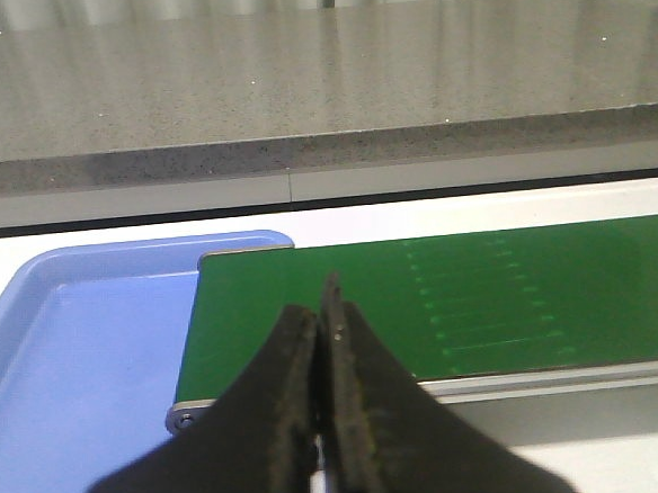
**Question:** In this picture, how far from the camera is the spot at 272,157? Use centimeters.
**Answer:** 59.2 cm.

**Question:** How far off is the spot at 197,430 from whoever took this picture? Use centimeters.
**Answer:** Approximately 6.8 cm.

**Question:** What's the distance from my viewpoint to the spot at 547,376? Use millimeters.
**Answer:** I'd estimate 345 mm.

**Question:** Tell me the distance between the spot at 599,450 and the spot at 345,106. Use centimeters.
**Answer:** Best guess: 42.7 cm.

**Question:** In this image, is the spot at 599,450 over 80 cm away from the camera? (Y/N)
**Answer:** N.

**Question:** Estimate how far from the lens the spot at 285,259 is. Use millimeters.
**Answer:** Roughly 446 mm.

